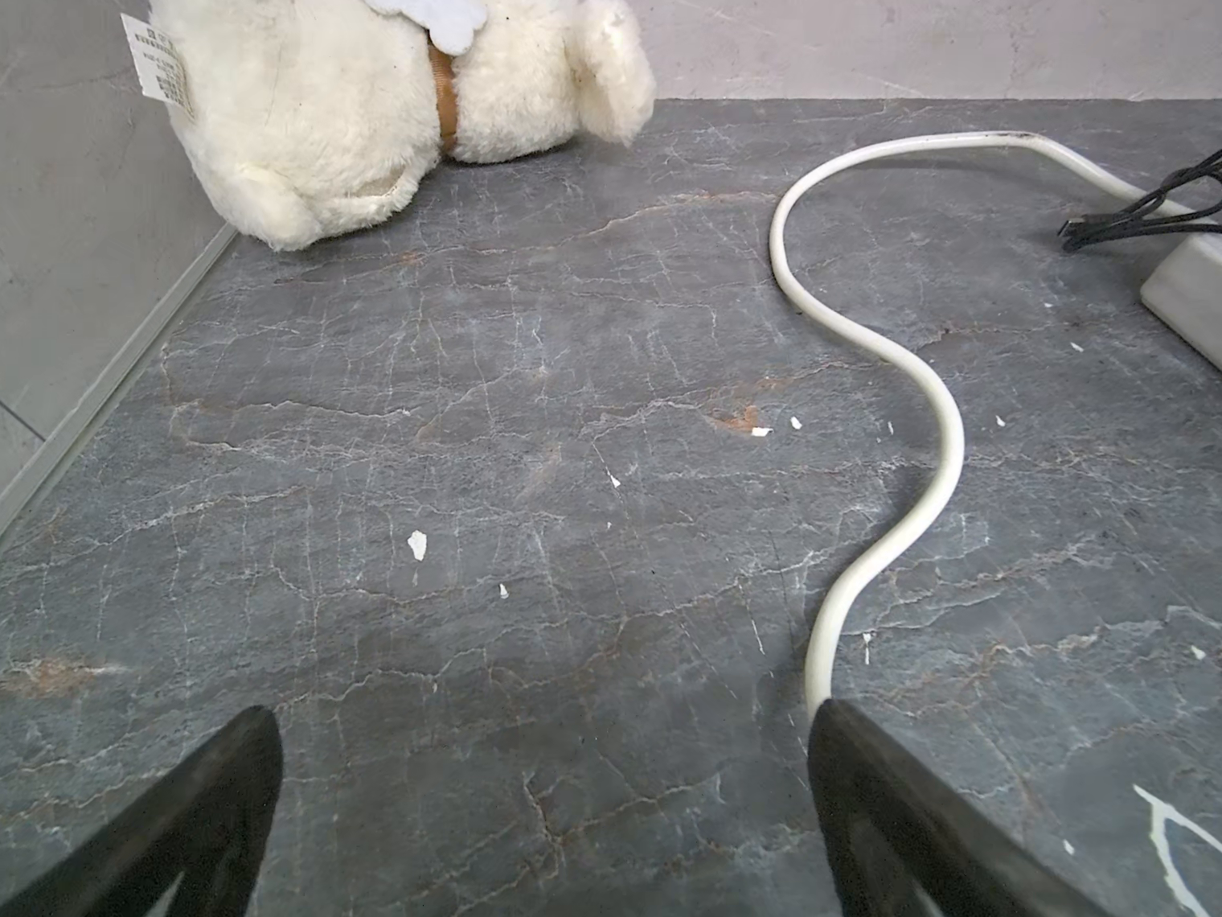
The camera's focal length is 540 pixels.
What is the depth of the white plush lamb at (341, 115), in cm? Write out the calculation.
Physical size ~ 21.0 cm
Edges: (169, 115), (651, 115)
Apparent size = 651 - 169 = 482 px
Distance from the camera = focal length * physical size / apparent size = 540 * 21.0 / 482 = 23.5 cm
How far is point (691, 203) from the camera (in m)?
0.29
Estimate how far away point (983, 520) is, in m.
0.18
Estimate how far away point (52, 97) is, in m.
0.28
